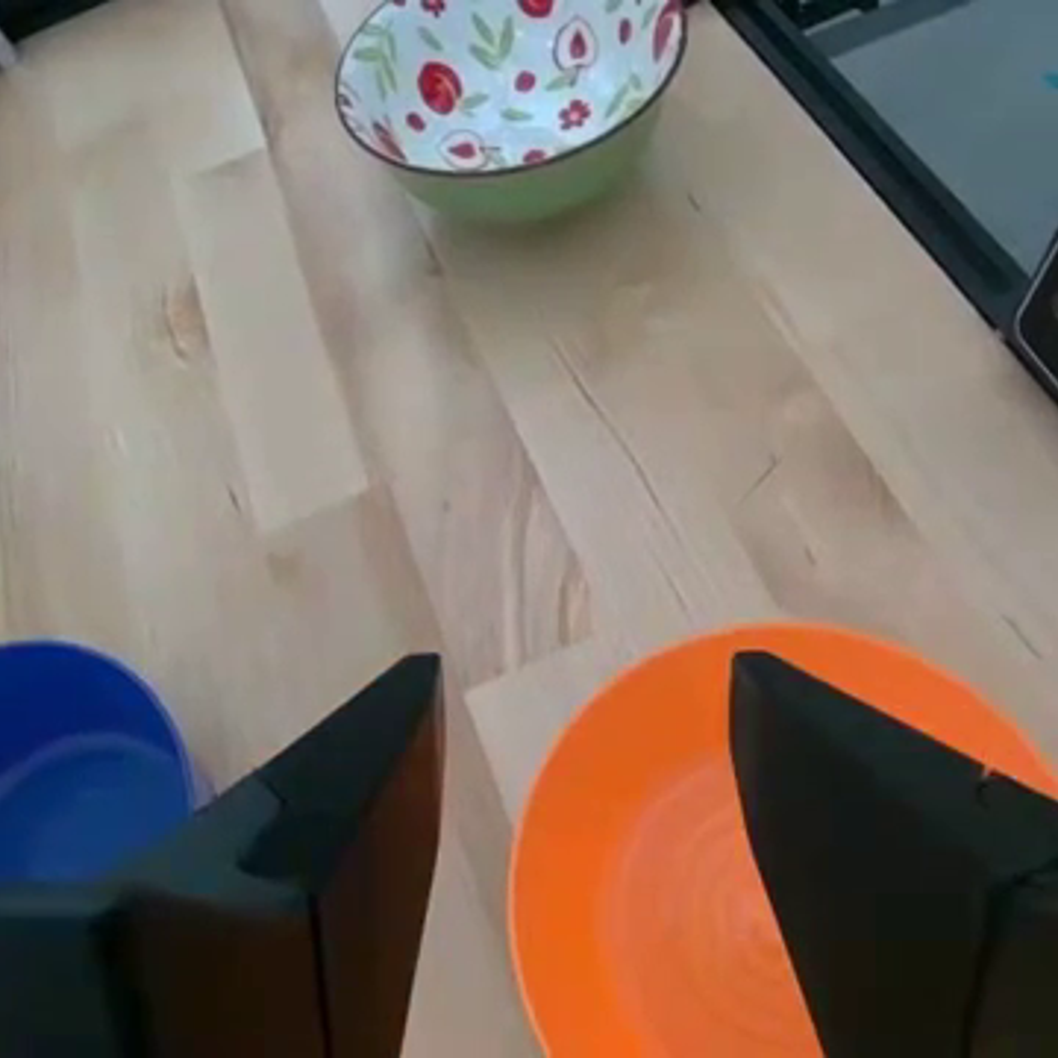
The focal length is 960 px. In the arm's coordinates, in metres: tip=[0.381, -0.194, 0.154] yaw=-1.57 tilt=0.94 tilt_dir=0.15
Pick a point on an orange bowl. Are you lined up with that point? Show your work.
Orange bowl: pixel (653, 971)
Going straight down, the gripper lands at: (670, 941)
Error right in the image ≈ -0.005 m
Error up in the image ≈ -0.006 m
Image right, in the arm's axes = (cos(yaw), sin(yaw)) = (cos(-1.57), sin(-1.57)) = (0.001, -1.000)
Image up, in the arm's axes = (-sin(yaw), cos(yaw)) = (1.000, 0.001)
Move = error right * image right + error up * image up = -0.005 * (0.001, -1.000) + (-0.006) * (1.000, 0.001) = (-0.006, 0.005) m
Target = tip + move = (0.381, -0.194) + (-0.006, 0.005) = (0.375, -0.189) m
Distance to move = sqrt((-0.006)^2 + 0.005^2) = 0.008 m
Lined up (within 0.02 m)? 0.008 < 0.02, so yes
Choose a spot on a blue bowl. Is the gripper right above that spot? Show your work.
Blue bowl: pixel (13, 774)
Going straight down, the gripper lands at: (670, 941)
Error right in the image ≈ -0.191 m
Error up in the image ≈ 0.053 m
Image right, in the arm's axes = (cos(yaw), sin(yaw)) = (cos(-1.57), sin(-1.57)) = (0.001, -1.000)
Image up, in the arm's axes = (-sin(yaw), cos(yaw)) = (1.000, 0.001)
Move = error right * image right + error up * image up = -0.191 * (0.001, -1.000) + 0.053 * (1.000, 0.001) = (0.053, 0.191) m
Target = tip + move = (0.381, -0.194) + (0.053, 0.191) = (0.434, -0.003) m
Distance to move = sqrt(0.053^2 + 0.191^2) = 0.198 m
Lined up (within 0.02 m)? 0.198 >= 0.02, so no
